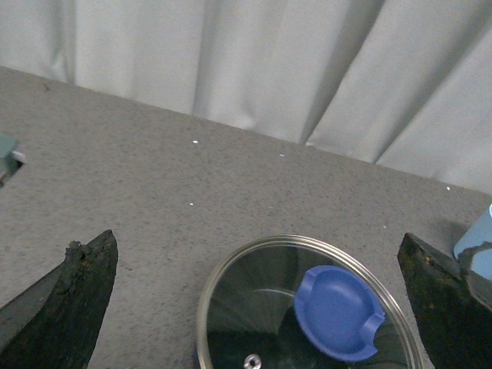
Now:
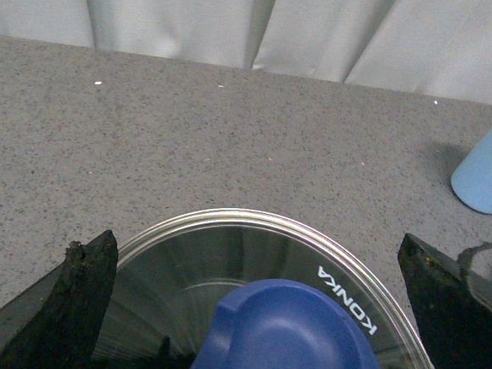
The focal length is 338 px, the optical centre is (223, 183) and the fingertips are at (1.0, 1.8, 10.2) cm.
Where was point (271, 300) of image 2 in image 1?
[330, 276]
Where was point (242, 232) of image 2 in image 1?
[297, 253]
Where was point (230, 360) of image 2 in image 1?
[311, 299]
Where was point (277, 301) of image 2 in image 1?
[333, 277]
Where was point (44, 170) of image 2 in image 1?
[161, 198]
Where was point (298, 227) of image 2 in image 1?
[336, 251]
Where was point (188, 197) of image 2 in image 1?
[257, 231]
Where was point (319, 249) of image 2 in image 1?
[352, 268]
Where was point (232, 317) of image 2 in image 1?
[313, 279]
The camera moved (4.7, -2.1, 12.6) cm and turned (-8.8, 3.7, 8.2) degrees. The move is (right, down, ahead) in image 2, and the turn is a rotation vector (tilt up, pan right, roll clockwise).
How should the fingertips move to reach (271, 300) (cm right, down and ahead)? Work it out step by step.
Match in image 1: (330, 276)
Lens distortion: small
With the camera's turn undone = (330, 276) rotated by (8.8, -3.7, -8.2) degrees = (312, 207)
Parallax in y = 207 - 300 = -93 px
Pixels from centre = 207 - 183 = 24 px
Depth = (focal length * move down - pixels from centre * move ahead) / parallax = (338 * (-2.1) - 24 * 12.6) / (-93) = (-709.8 - 302.4) / (-93) = -1012.2 / (-93) = 10.9 cm
Right of the camera = (x - centre x) * depth / focal length = (271 - 223) * 10.9 / 338 = 1.5 cm
Down from the camera = (y - centre y) * depth / focal length = (300 - 183) * 10.9 / 338 = 3.8 cm
Offset = (right, down, depth) - fingertips = (1.5, 3.8, 10.9) - (1.0, 1.8, 10.2) = (0.5, 2.0, 0.7) cm
Between the fingers? no
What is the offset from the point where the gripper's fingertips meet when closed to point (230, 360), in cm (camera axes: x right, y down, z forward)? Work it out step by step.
Match in image 1: (311, 299)
Lens distortion: small
With the camera's turn undone = (311, 299) rotated by (8.8, -3.7, -8.2) degrees = (297, 231)
Parallax in y = 231 - 360 = -129 px
Pixels from centre = 231 - 183 = 48 px
Depth = (focal length * move down - pixels from centre * move ahead) / parallax = (338 * (-2.1) - 48 * 12.6) / (-129) = (-709.8 - 604.8) / (-129) = -1314.6 / (-129) = 10.2 cm
Right of the camera = (x - centre x) * depth / focal length = (230 - 223) * 10.2 / 338 = 0.2 cm
Down from the camera = (y - centre y) * depth / focal length = (360 - 183) * 10.2 / 338 = 5.3 cm
Offset = (right, down, depth) - fingertips = (0.2, 5.3, 10.2) - (1.0, 1.8, 10.2) = (-0.8, 3.5, 0.0) cm
Between the fingers? no
